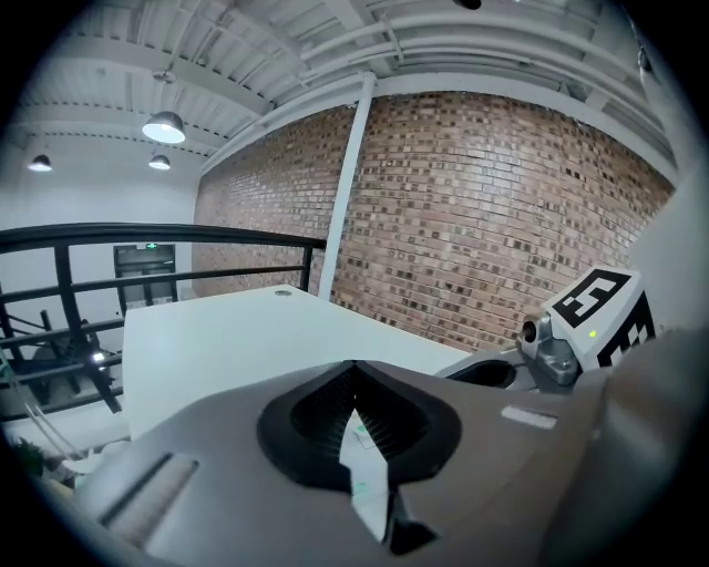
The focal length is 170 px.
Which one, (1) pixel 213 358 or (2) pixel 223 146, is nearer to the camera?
(1) pixel 213 358

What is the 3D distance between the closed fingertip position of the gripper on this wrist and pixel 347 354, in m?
0.265

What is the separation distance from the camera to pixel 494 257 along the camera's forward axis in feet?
2.783

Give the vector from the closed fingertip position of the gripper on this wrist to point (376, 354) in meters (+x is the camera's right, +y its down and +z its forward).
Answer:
(0.041, 0.119, 0.260)

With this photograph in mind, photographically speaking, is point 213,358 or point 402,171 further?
point 402,171

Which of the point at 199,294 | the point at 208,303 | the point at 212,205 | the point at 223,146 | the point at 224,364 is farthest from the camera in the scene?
the point at 199,294

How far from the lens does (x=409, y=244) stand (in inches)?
43.25

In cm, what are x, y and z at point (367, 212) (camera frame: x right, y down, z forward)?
(9.4, -52.5, 121.9)

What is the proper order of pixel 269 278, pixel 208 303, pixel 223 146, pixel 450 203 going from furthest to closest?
pixel 223 146, pixel 269 278, pixel 450 203, pixel 208 303

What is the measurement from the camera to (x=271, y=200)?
1.759 meters

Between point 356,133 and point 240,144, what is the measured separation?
8.672ft

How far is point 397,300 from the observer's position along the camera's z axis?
1177mm

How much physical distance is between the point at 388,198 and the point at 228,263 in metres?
2.786

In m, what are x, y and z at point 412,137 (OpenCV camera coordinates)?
(0.426, -1.060, 0.980)

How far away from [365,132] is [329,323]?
60.96 inches

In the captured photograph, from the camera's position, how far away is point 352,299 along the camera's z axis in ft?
4.432

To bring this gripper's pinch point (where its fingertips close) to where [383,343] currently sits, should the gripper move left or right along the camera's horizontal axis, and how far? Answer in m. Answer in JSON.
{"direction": "right", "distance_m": 0.068}

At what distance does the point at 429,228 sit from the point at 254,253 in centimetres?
207.9

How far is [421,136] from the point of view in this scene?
0.950 metres

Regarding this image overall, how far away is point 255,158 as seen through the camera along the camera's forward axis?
1.925m

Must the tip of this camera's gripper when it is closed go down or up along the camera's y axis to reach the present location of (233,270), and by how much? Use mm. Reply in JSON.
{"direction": "up", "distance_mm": 109}

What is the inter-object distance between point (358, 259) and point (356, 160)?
752mm

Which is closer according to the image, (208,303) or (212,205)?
(208,303)

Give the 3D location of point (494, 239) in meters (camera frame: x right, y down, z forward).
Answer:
(0.854, -0.253, 0.837)

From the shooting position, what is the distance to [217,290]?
2838 mm

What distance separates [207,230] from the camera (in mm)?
611

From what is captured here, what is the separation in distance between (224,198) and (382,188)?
10.167 feet
